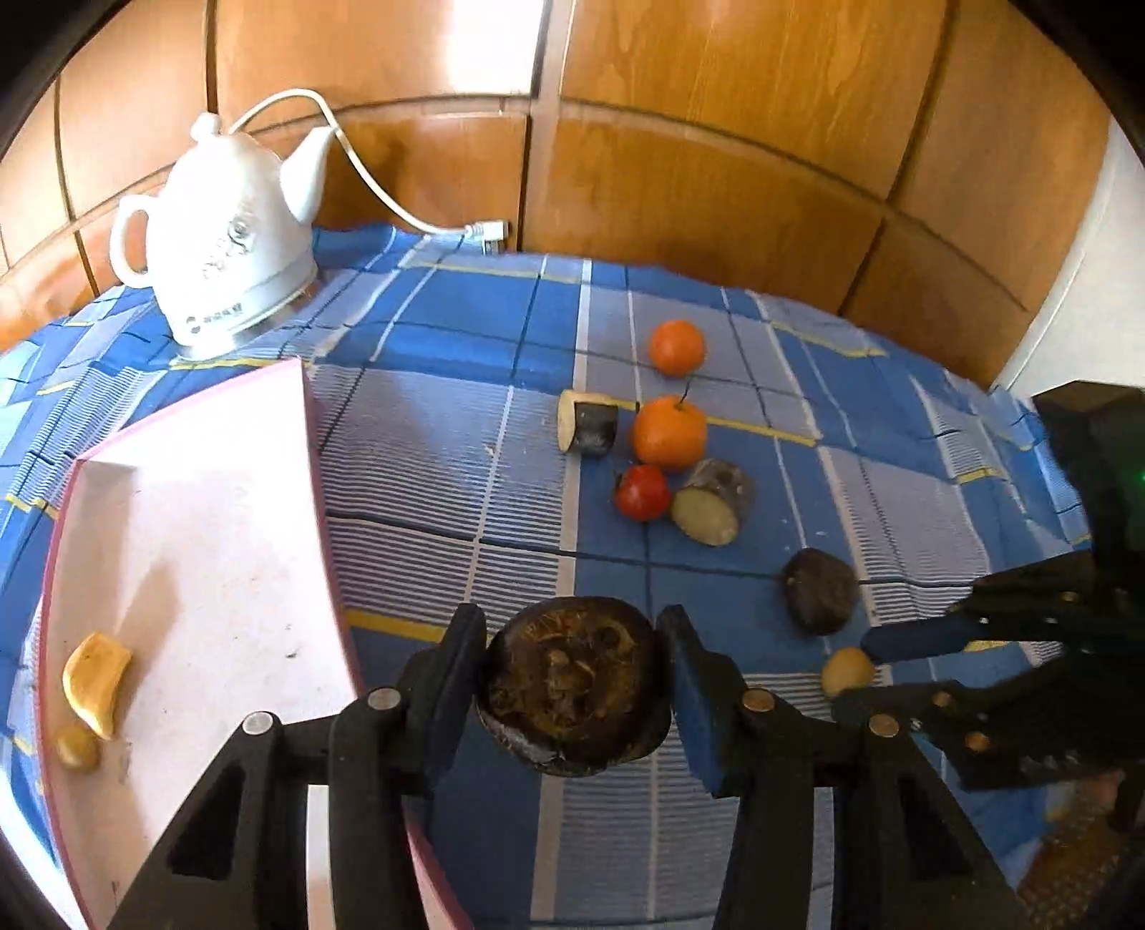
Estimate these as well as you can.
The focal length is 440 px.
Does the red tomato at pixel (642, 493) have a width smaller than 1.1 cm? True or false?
false
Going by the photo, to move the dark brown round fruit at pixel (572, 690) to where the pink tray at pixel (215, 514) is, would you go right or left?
left
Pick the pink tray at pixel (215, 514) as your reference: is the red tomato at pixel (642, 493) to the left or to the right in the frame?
right
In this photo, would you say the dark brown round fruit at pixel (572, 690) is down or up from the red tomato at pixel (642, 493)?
down
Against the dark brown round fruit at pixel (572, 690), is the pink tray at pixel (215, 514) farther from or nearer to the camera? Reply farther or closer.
farther
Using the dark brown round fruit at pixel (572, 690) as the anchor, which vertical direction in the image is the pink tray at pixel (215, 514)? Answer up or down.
up
